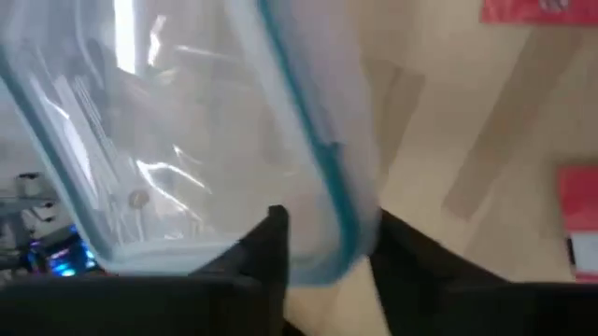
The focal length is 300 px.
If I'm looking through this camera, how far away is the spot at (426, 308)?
0.060 meters.

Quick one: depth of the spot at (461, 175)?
0.128 meters.

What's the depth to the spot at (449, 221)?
0.138 meters.

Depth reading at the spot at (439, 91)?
0.120 meters.

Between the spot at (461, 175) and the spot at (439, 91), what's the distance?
0.037 meters.

